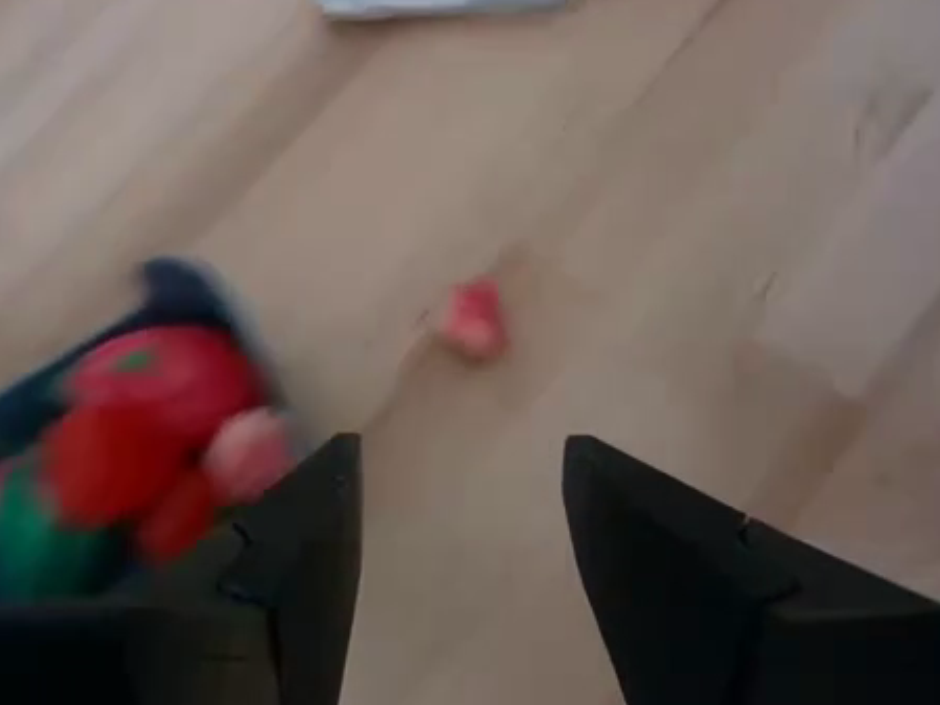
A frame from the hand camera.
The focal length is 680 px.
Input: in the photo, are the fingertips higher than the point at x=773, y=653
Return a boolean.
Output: True.
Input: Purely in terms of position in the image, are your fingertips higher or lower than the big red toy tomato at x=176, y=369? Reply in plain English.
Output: The fingertips are lower in the image.
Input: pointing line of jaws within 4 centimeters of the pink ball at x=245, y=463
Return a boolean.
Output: False
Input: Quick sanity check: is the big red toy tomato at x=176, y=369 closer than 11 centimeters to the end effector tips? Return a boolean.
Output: False
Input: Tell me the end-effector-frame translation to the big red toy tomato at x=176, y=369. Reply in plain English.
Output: Move 8.7 centimeters left, 2.8 centimeters down and 11.8 centimeters forward.
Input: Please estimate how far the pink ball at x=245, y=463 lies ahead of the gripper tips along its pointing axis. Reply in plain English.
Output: That'd be 10.2 centimeters.
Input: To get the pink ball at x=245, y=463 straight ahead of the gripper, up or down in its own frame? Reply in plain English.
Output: To aim directly at the pink ball at x=245, y=463, the end effector must shift, in its own frame, down.
